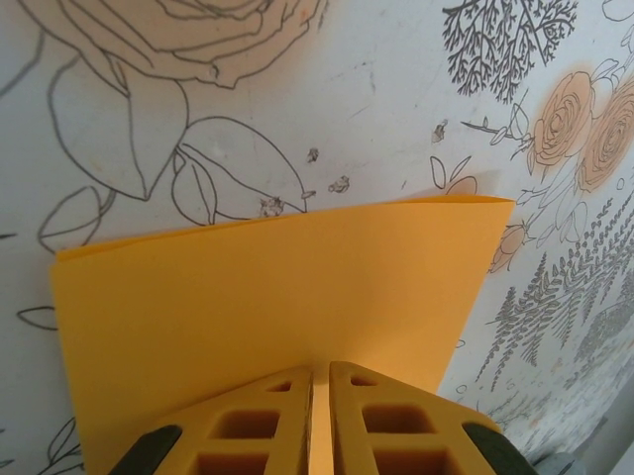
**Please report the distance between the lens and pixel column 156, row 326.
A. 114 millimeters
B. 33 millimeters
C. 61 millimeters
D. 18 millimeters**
C

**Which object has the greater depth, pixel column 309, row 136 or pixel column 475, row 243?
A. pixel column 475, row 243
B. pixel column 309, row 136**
A

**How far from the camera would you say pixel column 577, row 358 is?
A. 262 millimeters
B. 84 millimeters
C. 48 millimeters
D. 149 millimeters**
A

